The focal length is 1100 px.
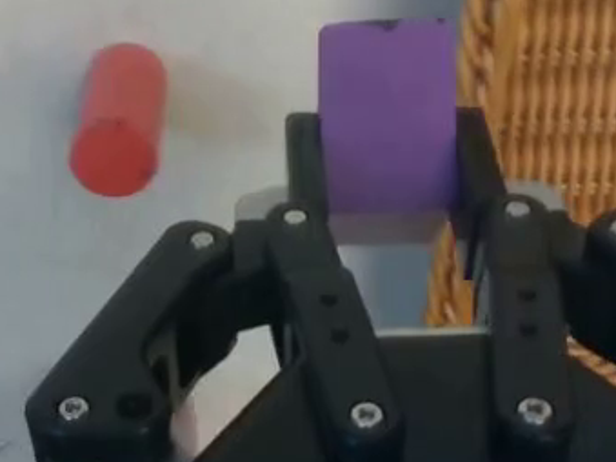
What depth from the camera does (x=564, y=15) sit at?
0.396 m

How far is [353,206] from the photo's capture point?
0.216m

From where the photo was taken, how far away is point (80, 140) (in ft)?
1.167

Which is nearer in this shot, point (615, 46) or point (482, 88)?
point (482, 88)

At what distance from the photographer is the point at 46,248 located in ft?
1.483

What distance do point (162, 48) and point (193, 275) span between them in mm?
244

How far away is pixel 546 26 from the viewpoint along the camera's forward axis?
1.305 ft

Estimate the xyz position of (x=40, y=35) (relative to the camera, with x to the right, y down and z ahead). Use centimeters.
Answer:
(-9.6, -7.0, 40.1)

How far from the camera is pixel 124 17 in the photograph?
39.9cm

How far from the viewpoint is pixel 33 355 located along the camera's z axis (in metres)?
0.483

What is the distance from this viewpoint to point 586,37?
40.0cm

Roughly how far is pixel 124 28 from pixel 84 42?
0.016m

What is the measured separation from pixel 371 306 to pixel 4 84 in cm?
17.8

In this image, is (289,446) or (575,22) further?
(575,22)

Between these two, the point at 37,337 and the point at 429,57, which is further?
the point at 37,337

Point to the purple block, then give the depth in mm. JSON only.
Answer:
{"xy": [387, 117], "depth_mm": 217}

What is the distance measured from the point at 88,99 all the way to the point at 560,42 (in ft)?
0.542

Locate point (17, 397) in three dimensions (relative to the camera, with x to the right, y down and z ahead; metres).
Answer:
(-0.134, 0.076, 0.497)
